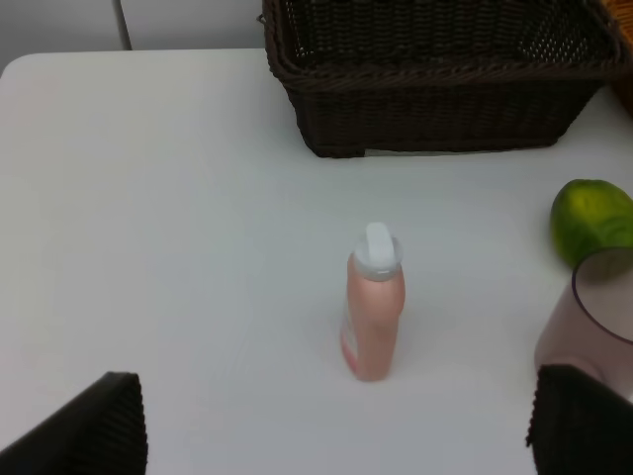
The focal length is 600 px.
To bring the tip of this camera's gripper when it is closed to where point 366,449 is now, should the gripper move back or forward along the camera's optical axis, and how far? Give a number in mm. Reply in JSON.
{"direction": "forward", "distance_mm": 250}

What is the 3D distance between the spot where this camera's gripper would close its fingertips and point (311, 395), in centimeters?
28.1

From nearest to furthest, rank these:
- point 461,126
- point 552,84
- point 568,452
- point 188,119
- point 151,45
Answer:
point 568,452 → point 552,84 → point 461,126 → point 188,119 → point 151,45

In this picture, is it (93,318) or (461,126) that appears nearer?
(93,318)

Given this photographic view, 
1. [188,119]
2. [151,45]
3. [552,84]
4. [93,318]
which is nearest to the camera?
[93,318]

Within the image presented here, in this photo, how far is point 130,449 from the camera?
11.3 centimetres

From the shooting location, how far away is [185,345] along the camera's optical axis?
41.6 cm

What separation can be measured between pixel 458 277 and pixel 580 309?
13.2cm

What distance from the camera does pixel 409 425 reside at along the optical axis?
0.384 metres

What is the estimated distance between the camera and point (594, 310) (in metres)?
0.373

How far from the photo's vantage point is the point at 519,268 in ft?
1.531

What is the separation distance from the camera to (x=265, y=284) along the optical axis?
1.478ft

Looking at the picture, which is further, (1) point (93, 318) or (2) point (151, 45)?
(2) point (151, 45)

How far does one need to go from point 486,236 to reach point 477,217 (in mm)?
21

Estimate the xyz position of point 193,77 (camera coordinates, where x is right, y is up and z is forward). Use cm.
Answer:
(-12.9, 16.5, 60.7)

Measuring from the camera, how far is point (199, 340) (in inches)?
16.47

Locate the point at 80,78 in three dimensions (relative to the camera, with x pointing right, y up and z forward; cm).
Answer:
(-23.8, 16.1, 59.9)

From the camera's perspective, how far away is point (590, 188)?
1.478 feet

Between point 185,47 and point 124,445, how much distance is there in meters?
0.618

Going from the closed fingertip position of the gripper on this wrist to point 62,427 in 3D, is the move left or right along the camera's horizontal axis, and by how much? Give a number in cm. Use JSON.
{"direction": "left", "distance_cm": 4.4}

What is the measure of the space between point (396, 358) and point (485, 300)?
0.281 feet

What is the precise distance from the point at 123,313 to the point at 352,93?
0.235 meters

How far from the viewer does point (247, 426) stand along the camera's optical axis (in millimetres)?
381

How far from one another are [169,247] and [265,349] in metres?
0.119

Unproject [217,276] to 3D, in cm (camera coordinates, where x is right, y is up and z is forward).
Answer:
(-7.9, -2.7, 45.4)

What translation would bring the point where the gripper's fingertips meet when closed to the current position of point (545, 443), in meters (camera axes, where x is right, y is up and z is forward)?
(0.040, -0.009, -0.007)

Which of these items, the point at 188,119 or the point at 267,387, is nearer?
the point at 267,387
